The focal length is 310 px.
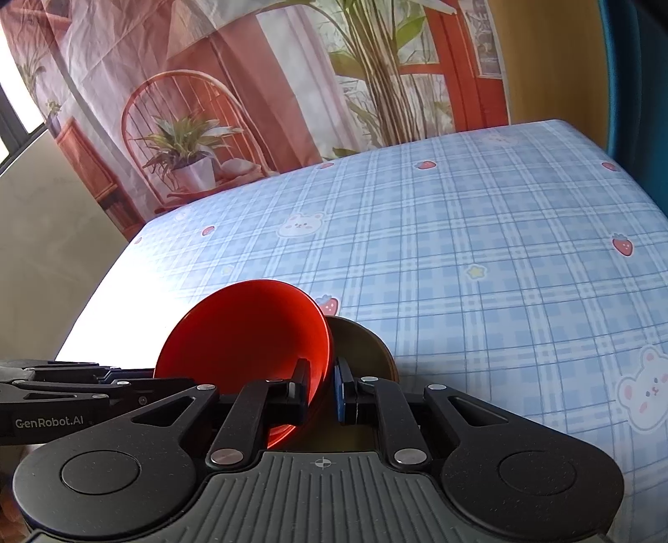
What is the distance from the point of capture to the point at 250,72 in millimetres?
502

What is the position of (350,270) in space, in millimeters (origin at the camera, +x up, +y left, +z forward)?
(21, -28, 311)

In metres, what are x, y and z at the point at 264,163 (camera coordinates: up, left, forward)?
(0.302, 0.137, 0.681)

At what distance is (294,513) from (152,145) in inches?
35.64

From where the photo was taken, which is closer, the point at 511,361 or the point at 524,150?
the point at 511,361

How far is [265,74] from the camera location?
19.83 inches

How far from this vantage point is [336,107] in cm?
53.6

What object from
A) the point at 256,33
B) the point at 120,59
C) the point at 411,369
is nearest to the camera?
the point at 411,369

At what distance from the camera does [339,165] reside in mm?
489

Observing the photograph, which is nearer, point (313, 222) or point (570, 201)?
point (570, 201)

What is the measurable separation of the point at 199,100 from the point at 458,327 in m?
0.690

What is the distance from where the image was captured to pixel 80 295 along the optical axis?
1.054m

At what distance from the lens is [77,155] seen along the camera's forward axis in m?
0.751

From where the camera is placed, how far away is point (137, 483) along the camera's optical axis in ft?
0.141

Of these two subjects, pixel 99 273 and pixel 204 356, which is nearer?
pixel 204 356

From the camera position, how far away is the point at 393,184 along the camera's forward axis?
39.1 centimetres

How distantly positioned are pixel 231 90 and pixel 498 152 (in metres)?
0.530

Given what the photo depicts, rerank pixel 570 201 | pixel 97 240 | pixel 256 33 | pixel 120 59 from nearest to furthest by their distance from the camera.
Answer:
pixel 570 201 < pixel 256 33 < pixel 120 59 < pixel 97 240

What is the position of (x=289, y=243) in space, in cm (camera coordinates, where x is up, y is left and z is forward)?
(6.1, 4.2, 38.6)

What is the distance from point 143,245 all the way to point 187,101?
347 millimetres

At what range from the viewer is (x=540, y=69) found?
0.351m

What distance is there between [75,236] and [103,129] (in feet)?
1.839

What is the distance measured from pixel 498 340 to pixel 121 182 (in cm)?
107.3
